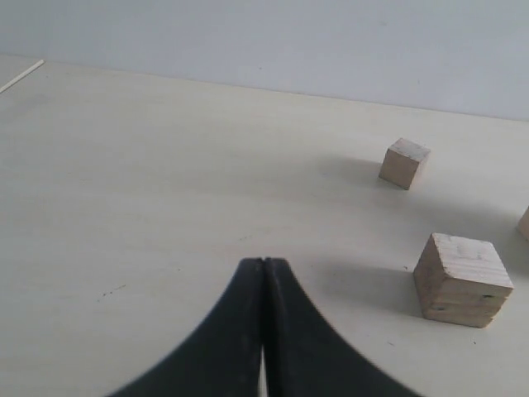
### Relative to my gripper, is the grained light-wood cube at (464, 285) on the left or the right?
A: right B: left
A

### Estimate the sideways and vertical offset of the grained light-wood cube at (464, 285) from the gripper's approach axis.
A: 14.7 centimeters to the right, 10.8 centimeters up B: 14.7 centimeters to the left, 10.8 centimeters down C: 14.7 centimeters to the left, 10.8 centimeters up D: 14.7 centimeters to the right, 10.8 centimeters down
D

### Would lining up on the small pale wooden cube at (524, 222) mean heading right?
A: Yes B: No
A

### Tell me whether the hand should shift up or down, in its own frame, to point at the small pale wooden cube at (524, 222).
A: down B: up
A

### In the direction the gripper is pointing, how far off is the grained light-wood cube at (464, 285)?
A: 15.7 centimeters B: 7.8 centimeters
A

